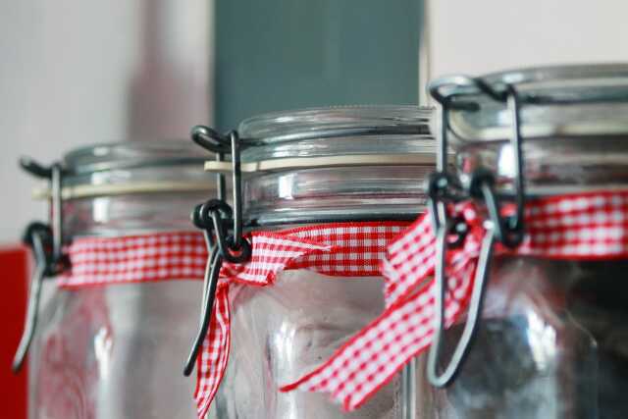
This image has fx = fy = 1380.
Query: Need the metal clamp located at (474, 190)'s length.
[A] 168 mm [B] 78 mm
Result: B
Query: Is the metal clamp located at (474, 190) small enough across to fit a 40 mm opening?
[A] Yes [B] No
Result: A
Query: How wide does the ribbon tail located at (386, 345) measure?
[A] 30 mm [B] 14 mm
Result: B
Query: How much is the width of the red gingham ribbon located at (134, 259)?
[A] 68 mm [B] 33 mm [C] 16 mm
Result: C
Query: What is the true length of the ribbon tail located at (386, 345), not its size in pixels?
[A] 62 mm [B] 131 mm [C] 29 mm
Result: A
